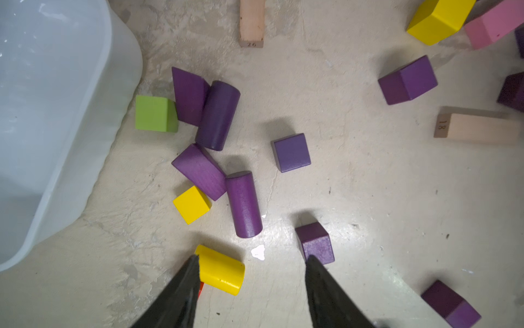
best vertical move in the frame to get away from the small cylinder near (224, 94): down
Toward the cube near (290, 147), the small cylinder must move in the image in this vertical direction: down.
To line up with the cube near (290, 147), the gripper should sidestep right.
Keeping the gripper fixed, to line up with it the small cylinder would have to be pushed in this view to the right.
